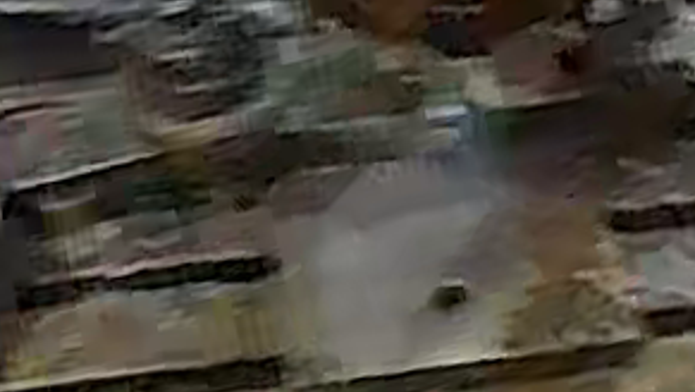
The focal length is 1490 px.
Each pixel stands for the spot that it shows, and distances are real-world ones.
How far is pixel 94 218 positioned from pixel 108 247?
0.01 meters

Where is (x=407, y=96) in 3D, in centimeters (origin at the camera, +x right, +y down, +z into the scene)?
(2.4, -3.9, 59.5)

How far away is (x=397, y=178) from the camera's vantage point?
1.944ft

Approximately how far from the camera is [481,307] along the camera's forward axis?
55.8 cm

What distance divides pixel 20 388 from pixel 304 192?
0.13 m

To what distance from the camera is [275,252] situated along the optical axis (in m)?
0.59

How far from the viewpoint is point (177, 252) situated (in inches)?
23.22

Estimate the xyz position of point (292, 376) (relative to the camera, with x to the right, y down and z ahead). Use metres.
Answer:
(-0.021, 0.068, 0.564)

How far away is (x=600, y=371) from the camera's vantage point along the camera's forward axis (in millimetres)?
551

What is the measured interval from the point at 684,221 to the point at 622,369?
78mm

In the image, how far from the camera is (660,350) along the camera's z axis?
0.55m

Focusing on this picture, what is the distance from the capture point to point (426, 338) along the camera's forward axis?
0.56 meters

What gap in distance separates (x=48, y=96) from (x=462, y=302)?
207mm

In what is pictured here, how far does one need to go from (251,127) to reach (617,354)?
0.547 ft

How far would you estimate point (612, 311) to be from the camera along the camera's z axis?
21.64 inches

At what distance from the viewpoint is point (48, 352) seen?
0.57 metres

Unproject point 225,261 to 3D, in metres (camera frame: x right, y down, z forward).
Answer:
(-0.048, 0.026, 0.587)
